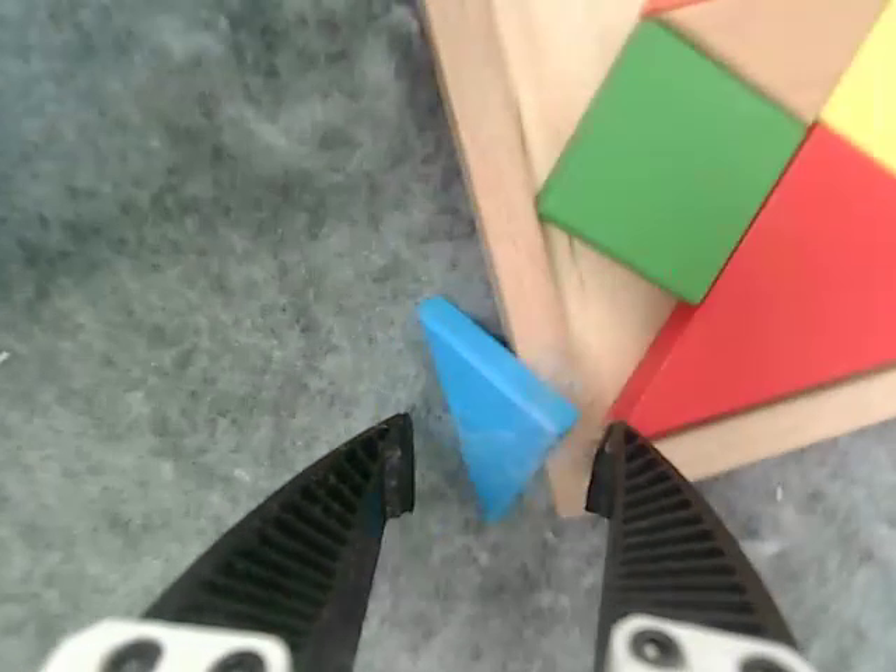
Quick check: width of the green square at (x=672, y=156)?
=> 3.8 cm
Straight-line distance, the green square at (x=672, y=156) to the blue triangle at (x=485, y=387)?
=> 5.5 cm
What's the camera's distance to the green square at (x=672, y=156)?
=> 11.7 cm
